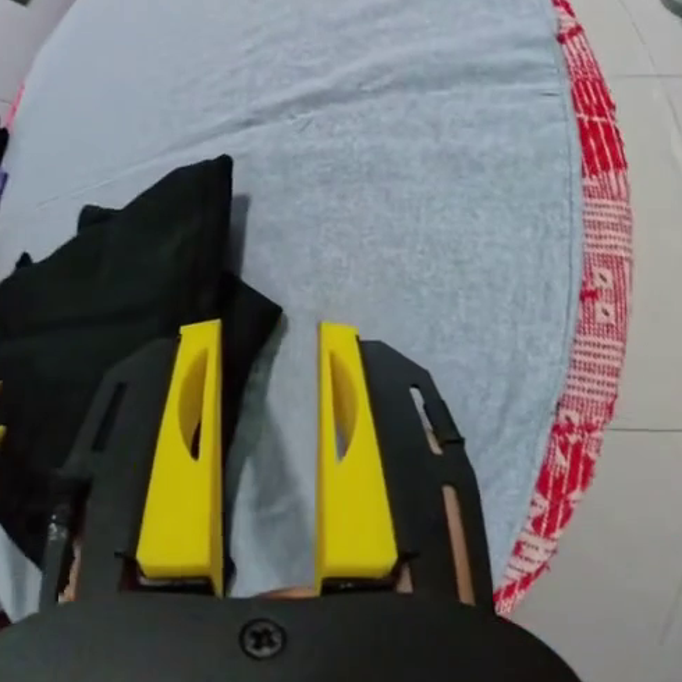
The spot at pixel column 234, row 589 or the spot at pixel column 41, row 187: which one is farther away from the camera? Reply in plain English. The spot at pixel column 41, row 187, I'd say.
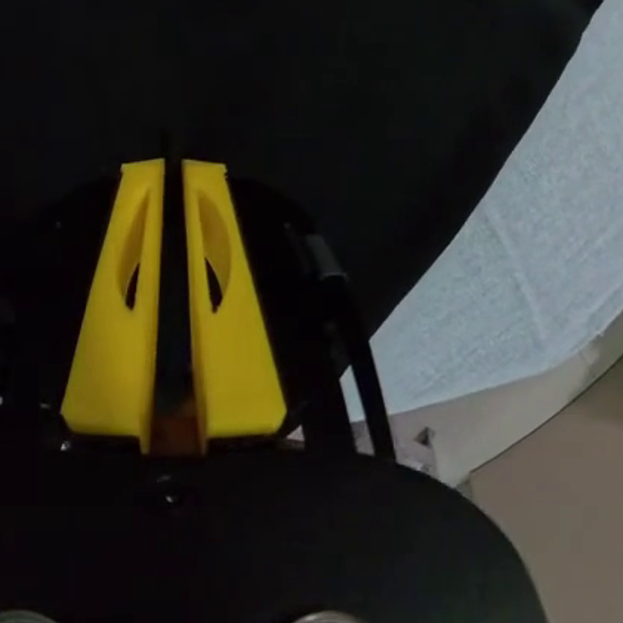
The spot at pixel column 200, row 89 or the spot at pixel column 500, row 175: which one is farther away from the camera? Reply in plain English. The spot at pixel column 500, row 175, I'd say.
